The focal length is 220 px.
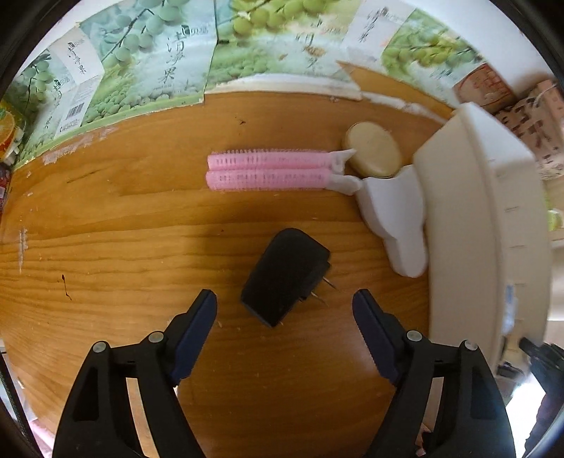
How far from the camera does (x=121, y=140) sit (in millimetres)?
141

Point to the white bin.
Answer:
[469,218]

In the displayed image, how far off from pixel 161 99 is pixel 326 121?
15.5 cm

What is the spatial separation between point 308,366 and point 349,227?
0.109 meters

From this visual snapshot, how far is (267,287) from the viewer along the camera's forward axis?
12.0 cm

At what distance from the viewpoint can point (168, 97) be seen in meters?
0.150

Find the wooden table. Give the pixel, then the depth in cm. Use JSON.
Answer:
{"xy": [123, 247], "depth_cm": 13.2}

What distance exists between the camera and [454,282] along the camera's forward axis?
0.126m

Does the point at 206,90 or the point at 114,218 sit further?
the point at 206,90

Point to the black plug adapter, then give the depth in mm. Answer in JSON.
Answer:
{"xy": [284, 277], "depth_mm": 122}

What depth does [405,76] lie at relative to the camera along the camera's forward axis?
0.198 m

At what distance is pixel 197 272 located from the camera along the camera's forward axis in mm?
138

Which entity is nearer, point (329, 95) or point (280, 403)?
point (280, 403)

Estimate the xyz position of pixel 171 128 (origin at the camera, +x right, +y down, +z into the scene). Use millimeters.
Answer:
(-93, -89, 148)

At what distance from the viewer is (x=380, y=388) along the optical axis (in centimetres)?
14.3

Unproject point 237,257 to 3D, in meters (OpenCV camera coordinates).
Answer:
(-0.030, 0.015, 0.143)

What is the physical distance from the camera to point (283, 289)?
0.397 ft

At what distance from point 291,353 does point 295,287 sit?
0.057 m

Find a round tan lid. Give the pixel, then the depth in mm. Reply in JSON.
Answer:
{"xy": [374, 150], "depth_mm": 151}

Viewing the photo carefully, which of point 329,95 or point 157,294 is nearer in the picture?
point 157,294

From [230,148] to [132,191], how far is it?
85 mm
